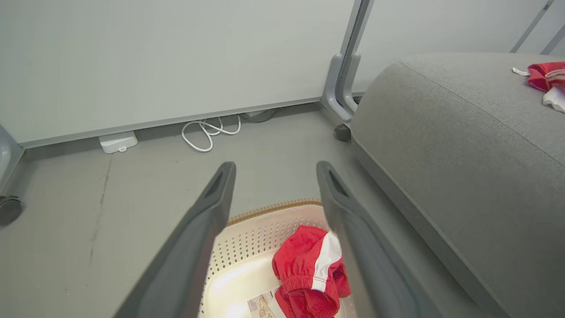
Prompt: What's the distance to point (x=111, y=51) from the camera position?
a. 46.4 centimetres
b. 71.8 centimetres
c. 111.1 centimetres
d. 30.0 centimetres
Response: a.

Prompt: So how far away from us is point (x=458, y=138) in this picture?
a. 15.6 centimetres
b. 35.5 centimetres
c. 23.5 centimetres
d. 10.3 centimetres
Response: b.

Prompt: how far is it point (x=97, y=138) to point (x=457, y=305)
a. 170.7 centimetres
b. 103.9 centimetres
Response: b.

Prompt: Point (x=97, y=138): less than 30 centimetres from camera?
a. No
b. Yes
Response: a.

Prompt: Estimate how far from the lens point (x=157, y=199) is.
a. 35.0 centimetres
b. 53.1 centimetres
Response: b.

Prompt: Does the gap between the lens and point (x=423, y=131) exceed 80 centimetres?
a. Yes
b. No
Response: b.

